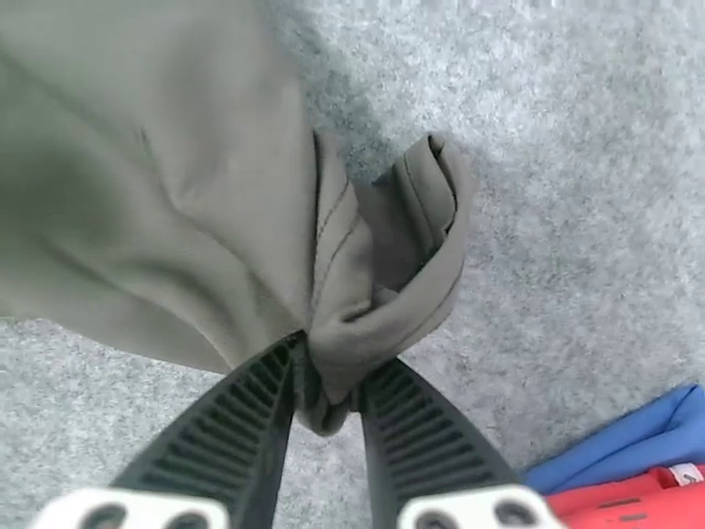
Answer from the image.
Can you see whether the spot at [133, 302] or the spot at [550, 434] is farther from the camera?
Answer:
the spot at [550, 434]
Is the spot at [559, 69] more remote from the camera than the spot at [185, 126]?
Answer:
yep
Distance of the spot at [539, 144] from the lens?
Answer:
21.4cm
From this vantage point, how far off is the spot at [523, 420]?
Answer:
23.4cm
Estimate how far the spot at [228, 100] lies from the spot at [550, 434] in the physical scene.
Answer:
20.4cm
